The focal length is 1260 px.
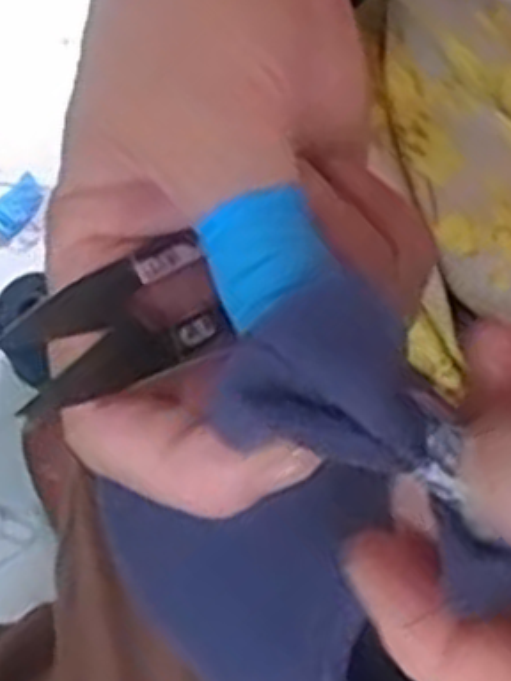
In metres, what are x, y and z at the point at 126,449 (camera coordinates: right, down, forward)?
(-0.023, 0.019, 0.227)

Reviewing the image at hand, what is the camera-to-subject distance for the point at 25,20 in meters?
0.906

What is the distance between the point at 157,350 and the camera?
240mm

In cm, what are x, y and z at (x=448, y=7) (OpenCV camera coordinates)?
(4.4, -7.7, 28.4)

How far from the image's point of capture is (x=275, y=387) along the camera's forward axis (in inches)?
8.14

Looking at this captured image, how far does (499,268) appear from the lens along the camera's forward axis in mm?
335

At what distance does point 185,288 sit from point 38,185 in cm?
64.1

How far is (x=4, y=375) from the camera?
844 mm

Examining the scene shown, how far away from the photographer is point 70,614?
0.401 m

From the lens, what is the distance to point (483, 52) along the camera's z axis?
0.931 ft

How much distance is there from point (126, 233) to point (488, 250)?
12.5 cm

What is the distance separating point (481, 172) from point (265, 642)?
0.433 ft

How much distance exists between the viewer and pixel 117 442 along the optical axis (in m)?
0.228

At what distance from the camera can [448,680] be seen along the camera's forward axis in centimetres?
22.1

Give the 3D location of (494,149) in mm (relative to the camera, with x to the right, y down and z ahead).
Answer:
(60, -48, 316)
